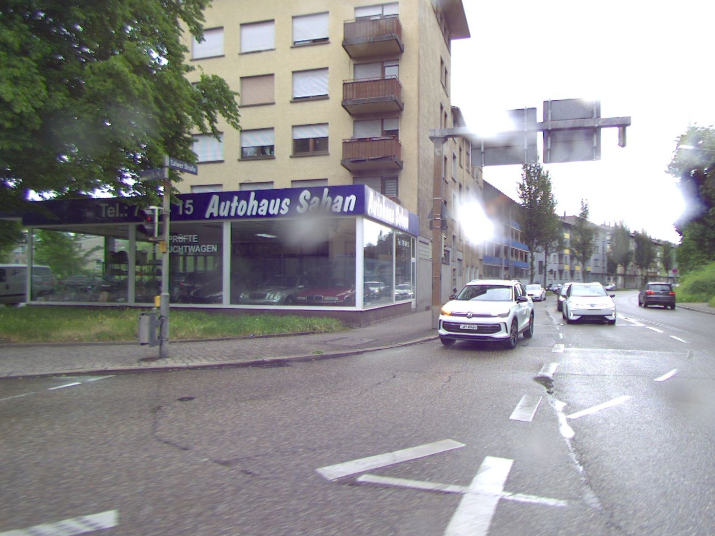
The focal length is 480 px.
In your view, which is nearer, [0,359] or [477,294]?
[0,359]

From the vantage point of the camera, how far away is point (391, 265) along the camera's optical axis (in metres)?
19.4

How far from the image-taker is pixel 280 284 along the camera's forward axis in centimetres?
1740

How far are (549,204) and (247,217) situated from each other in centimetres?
4318

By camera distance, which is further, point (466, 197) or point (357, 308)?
point (466, 197)

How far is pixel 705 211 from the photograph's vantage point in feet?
152

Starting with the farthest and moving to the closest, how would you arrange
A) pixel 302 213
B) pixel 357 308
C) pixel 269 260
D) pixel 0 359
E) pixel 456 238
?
pixel 456 238 > pixel 269 260 > pixel 302 213 > pixel 357 308 > pixel 0 359

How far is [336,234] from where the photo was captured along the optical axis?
24299mm

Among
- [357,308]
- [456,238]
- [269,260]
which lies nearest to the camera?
[357,308]

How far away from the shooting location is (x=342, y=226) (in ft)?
67.6

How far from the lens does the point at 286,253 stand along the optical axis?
85.7ft

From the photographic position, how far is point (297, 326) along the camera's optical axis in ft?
44.2

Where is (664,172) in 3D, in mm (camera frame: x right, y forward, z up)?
(34591, 51326, 10390)

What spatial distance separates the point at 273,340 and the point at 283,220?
860 centimetres

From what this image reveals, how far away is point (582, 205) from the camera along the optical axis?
252 ft

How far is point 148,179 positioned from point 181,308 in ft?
12.0

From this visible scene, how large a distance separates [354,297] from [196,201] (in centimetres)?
659

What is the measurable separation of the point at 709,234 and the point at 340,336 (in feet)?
162

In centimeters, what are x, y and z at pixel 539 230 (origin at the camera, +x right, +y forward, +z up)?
(2018, 5180, 407)

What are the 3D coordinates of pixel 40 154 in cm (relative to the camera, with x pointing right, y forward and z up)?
(-664, 1090, 231)

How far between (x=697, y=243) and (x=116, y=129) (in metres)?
54.7

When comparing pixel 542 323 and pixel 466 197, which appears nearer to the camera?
pixel 542 323

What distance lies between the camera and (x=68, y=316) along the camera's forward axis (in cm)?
1211
